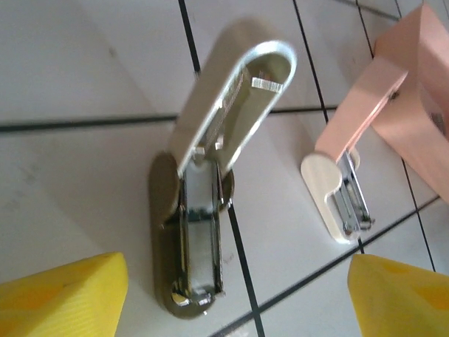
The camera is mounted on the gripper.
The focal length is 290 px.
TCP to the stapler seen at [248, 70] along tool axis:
0.019 m
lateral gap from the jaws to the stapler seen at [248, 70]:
0.003 m right
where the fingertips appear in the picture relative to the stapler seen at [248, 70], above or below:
Below
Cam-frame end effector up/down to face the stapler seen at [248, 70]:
Up
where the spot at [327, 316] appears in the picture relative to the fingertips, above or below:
Below
